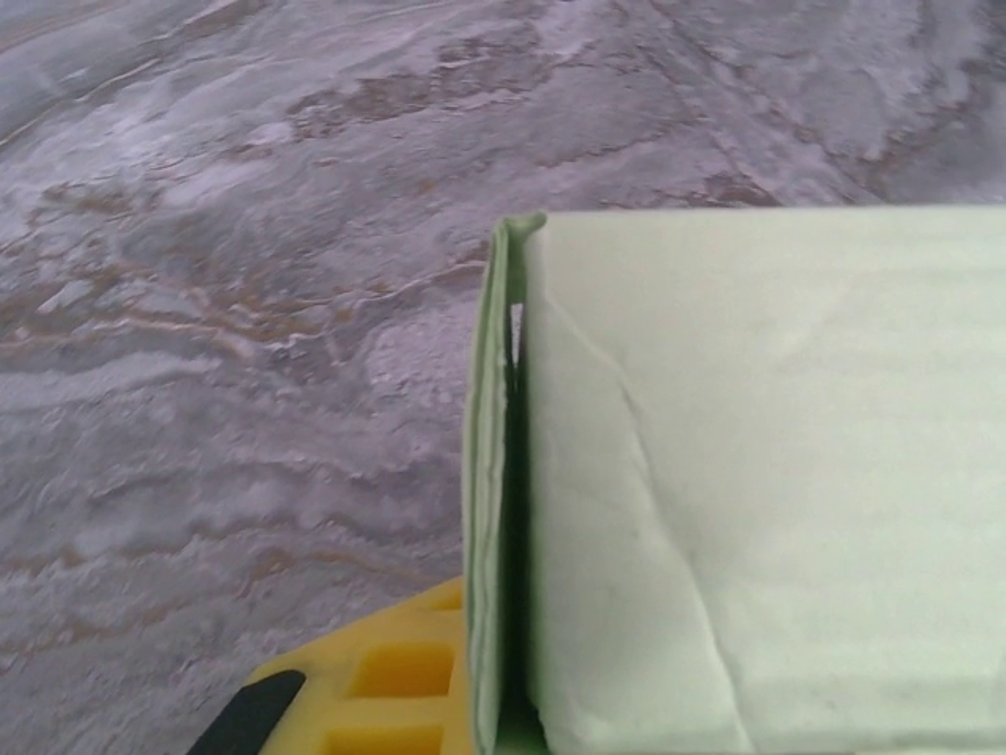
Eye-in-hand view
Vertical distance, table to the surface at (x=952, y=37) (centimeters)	0
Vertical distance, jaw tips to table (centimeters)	7
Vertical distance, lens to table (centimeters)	17
